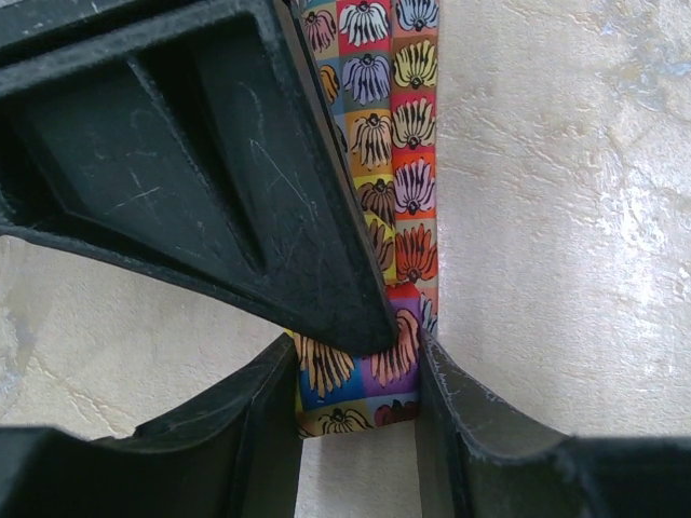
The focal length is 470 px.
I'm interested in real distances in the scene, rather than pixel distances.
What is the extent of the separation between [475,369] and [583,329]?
0.04m

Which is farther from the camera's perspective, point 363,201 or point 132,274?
point 132,274

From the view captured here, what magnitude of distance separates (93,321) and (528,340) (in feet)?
0.53

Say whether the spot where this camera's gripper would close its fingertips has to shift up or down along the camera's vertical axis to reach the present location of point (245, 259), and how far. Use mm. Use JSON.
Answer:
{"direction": "up", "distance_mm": 25}

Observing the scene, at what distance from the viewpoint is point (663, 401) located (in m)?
0.13

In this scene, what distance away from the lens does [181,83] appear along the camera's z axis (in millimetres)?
86

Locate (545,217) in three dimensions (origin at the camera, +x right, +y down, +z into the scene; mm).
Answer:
(67, -14, 151)

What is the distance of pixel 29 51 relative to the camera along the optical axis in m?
0.07

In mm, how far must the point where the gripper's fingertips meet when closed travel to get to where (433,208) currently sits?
50

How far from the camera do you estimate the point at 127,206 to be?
0.326ft

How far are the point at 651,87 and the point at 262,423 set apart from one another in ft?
0.53

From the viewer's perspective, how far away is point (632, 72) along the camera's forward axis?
0.15 metres

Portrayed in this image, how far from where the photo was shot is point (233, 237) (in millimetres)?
101

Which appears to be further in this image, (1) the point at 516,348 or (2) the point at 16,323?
(2) the point at 16,323

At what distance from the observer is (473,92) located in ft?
0.54

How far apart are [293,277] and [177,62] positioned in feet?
0.16

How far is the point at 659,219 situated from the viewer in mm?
142

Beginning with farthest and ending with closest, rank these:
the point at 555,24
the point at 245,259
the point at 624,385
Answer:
the point at 555,24
the point at 624,385
the point at 245,259

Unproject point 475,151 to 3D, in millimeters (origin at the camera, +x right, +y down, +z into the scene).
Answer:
(46, -38, 161)

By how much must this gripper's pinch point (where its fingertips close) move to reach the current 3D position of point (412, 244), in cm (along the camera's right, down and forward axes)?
(1.7, -3.0, 0.8)

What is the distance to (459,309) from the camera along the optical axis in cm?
15.3

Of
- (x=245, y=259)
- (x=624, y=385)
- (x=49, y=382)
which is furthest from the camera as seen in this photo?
(x=49, y=382)

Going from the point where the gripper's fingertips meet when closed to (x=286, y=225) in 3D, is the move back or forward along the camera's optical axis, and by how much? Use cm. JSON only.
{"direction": "back", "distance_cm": 4.9}

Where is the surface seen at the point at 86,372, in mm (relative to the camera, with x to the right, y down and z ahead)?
(-97, 43, 183)

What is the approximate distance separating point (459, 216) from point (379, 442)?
8.1 cm

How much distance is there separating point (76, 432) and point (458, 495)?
0.17m

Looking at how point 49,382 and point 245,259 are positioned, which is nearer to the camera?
point 245,259
